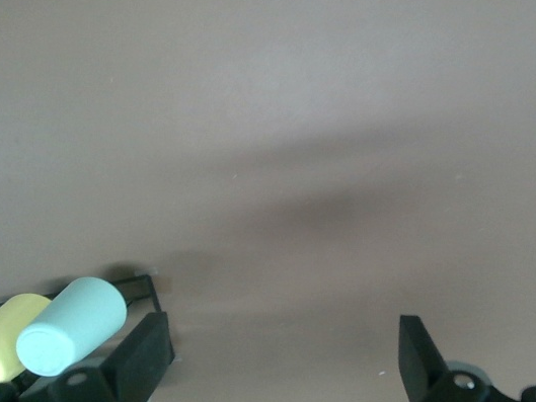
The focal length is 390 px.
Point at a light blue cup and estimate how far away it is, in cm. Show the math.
Pixel: (86, 313)
Edges: (49, 303), (92, 351)
Apparent span = sqrt((92 - 49)^2 + (351 - 303)^2) = 64 px
Actual span ≈ 6.4 cm
Depth = focal length * actual span / apparent span = 390 * 6.4 / 64 = 39.0 cm
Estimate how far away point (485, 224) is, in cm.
51.5
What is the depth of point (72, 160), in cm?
49.9
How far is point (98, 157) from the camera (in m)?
0.498
